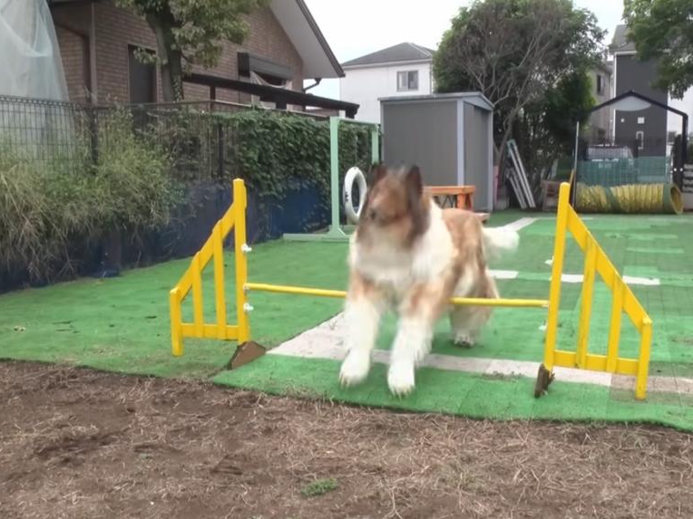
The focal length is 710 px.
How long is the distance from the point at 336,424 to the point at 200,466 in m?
0.78

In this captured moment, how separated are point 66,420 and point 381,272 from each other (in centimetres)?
195

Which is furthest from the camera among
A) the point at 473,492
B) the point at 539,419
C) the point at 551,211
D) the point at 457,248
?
the point at 551,211

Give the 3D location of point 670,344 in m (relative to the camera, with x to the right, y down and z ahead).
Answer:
(2.34, 0.61, 5.10)

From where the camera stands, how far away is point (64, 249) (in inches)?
311

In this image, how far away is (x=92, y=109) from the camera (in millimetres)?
8965

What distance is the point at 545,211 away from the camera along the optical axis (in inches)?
747

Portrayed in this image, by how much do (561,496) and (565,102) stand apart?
19.2m

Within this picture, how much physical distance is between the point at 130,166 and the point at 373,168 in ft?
17.1

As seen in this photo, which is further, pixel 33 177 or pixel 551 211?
pixel 551 211

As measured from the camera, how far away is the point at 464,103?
1532 cm

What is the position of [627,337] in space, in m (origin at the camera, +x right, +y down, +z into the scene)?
(2.11, 0.59, 5.33)

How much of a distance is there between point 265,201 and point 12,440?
8.06 m

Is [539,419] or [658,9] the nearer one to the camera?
[539,419]

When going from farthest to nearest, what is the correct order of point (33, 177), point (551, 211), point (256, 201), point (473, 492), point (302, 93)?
point (551, 211) > point (302, 93) > point (256, 201) > point (33, 177) > point (473, 492)

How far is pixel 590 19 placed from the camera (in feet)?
63.8

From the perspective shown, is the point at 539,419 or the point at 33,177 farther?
the point at 33,177

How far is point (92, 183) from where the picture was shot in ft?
27.0

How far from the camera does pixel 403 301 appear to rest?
13.9 feet

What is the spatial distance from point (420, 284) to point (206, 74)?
476 inches

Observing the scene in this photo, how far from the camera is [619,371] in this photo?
390 centimetres

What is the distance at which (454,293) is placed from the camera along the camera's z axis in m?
4.58

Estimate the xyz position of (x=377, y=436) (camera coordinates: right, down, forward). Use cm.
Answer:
(16, 91, 366)
